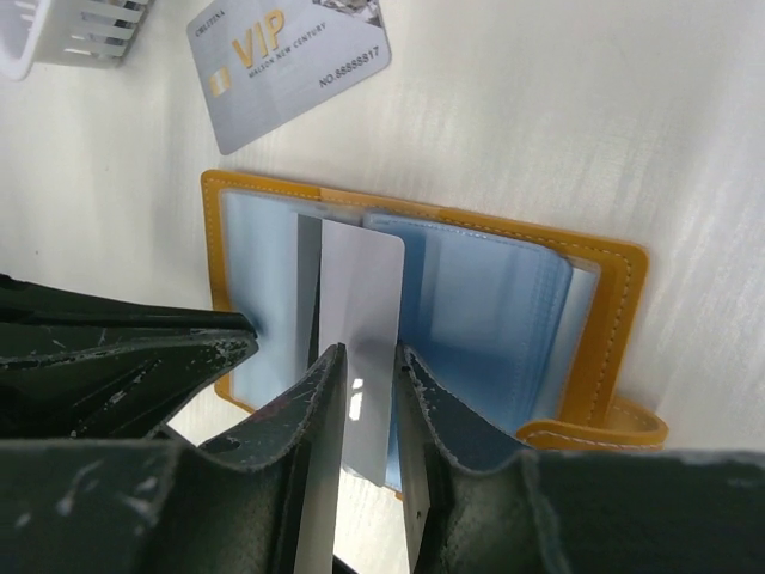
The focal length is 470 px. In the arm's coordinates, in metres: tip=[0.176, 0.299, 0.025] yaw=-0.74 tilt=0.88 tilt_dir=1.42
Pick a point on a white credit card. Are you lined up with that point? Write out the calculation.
White credit card: at (362, 260)
Spot straight below the gripper: (379, 350)
Gap right in the image ≈ -0.006 m
Gap up in the image ≈ 0.030 m
Image right, in the arm's axes = (cos(yaw), sin(yaw)) = (cos(-0.74), sin(-0.74)) = (0.738, -0.674)
Image up, in the arm's axes = (-sin(yaw), cos(yaw)) = (0.674, 0.738)
Move = gap right × image right + gap up × image up = -0.006 × (0.738, -0.674) + 0.030 × (0.674, 0.738) = (0.016, 0.026) m
Target = tip + move = (0.176, 0.299) + (0.016, 0.026) = (0.192, 0.325) m
Length of the move = √(0.016² + 0.026²) = 0.031 m
Lined up (within 0.02 m)? 0.031 ≥ 0.02, so no
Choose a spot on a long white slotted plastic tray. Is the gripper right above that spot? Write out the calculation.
Long white slotted plastic tray: at (69, 32)
Spot straight below the gripper: (379, 350)
Gap right in the image ≈ -0.131 m
Gap up in the image ≈ 0.114 m
Image right, in the arm's axes = (cos(yaw), sin(yaw)) = (cos(-0.74), sin(-0.74)) = (0.738, -0.674)
Image up, in the arm's axes = (-sin(yaw), cos(yaw)) = (0.674, 0.738)
Move = gap right × image right + gap up × image up = -0.131 × (0.738, -0.674) + 0.114 × (0.674, 0.738) = (-0.020, 0.172) m
Target = tip + move = (0.176, 0.299) + (-0.020, 0.172) = (0.156, 0.471) m
Length of the move = √((-0.020)² + 0.172²) = 0.173 m
Lined up (within 0.02 m)? 0.173 ≥ 0.02, so no
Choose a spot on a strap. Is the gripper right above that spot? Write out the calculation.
Strap: at (634, 427)
Spot straight below the gripper: (379, 350)
Gap right in the image ≈ 0.075 m
Gap up in the image ≈ -0.010 m
Image right, in the arm's axes = (cos(yaw), sin(yaw)) = (cos(-0.74), sin(-0.74)) = (0.738, -0.674)
Image up, in the arm's axes = (-sin(yaw), cos(yaw)) = (0.674, 0.738)
Move = gap right × image right + gap up × image up = 0.075 × (0.738, -0.674) + (-0.010) × (0.674, 0.738) = (0.049, -0.058) m
Target = tip + move = (0.176, 0.299) + (0.049, -0.058) = (0.225, 0.241) m
Length of the move = √(0.049² + (-0.058)²) = 0.076 m
Lined up (within 0.02 m)? 0.076 ≥ 0.02, so no
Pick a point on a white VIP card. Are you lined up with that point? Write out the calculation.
White VIP card: at (271, 59)
Spot straight below the gripper: (379, 350)
Gap right in the image ≈ -0.049 m
Gap up in the image ≈ 0.099 m
Image right, in the arm's axes = (cos(yaw), sin(yaw)) = (cos(-0.74), sin(-0.74)) = (0.738, -0.674)
Image up, in the arm's axes = (-sin(yaw), cos(yaw)) = (0.674, 0.738)
Move = gap right × image right + gap up × image up = -0.049 × (0.738, -0.674) + 0.099 × (0.674, 0.738) = (0.031, 0.106) m
Target = tip + move = (0.176, 0.299) + (0.031, 0.106) = (0.207, 0.405) m
Length of the move = √(0.031² + 0.106²) = 0.110 m
Lined up (within 0.02 m)? 0.110 ≥ 0.02, so no
